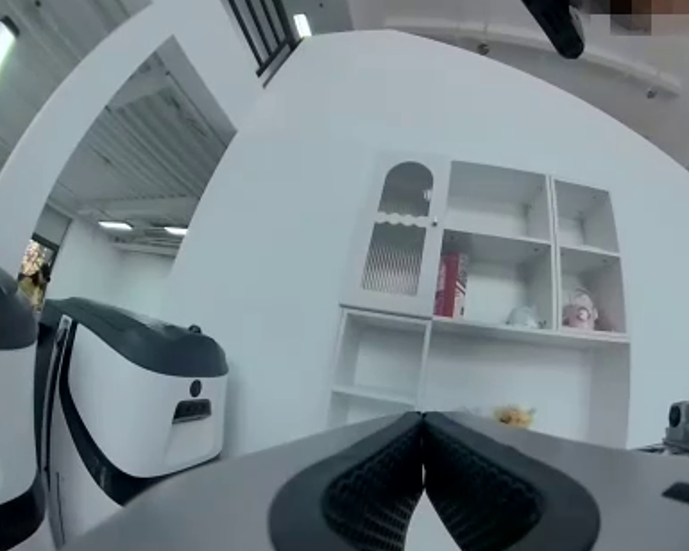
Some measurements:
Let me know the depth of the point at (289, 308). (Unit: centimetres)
120.2 centimetres
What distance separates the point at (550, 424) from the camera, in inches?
29.1 inches
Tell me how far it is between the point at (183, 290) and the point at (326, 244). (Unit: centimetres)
83.2 centimetres
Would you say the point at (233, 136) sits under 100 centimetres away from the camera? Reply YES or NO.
NO
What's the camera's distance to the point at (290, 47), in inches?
87.2 inches
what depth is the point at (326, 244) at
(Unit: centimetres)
125.7 centimetres
